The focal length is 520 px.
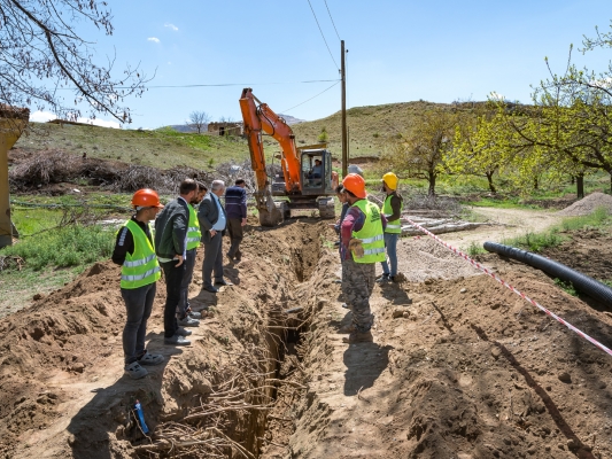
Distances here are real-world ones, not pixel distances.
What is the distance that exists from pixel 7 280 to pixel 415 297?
7.83m

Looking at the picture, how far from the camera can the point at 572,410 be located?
13.8 feet

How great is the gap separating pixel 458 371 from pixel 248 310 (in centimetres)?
383

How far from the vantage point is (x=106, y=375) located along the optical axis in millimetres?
5162

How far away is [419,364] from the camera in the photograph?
17.0ft

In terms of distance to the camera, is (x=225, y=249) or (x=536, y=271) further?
(x=225, y=249)

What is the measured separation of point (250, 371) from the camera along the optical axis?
6760 mm

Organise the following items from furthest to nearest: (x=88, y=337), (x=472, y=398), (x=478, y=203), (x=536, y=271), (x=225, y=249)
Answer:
1. (x=478, y=203)
2. (x=225, y=249)
3. (x=536, y=271)
4. (x=88, y=337)
5. (x=472, y=398)

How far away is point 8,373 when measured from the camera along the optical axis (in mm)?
4866

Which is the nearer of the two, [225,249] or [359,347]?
[359,347]

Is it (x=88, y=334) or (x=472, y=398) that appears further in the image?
(x=88, y=334)

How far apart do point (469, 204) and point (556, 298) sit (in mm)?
18108

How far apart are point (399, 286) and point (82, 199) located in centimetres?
1797

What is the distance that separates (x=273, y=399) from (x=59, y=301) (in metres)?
3.51

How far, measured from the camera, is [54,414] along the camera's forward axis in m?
4.38

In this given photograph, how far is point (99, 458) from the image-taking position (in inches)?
158

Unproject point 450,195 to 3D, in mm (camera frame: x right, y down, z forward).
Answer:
(7875, -1845, 28557)

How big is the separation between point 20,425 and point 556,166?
10.1m

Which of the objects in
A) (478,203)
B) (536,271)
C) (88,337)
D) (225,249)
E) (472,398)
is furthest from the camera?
(478,203)

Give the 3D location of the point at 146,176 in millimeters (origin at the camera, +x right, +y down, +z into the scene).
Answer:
(-8539, -2858, 28019)

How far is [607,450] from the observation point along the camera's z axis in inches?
149

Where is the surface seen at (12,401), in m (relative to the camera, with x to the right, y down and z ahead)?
(-2.51, 1.47, 4.48)

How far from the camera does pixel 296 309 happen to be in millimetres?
9226
